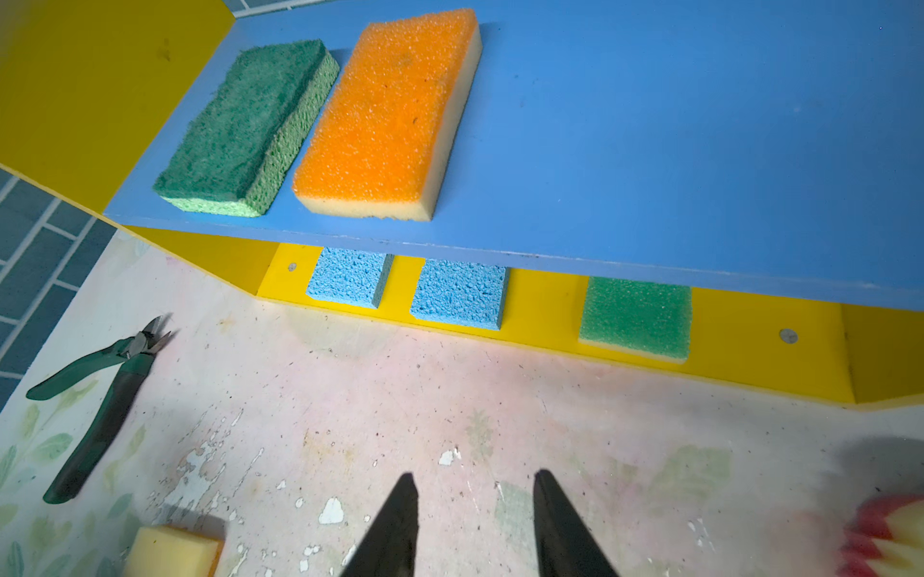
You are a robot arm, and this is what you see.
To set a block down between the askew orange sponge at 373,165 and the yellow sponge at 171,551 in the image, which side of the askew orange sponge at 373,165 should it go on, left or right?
left
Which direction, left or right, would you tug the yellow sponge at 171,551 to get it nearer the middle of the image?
right
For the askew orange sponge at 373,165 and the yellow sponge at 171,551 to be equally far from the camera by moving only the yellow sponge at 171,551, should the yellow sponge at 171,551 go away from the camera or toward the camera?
toward the camera
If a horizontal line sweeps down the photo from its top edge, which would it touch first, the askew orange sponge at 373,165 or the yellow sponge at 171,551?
the askew orange sponge
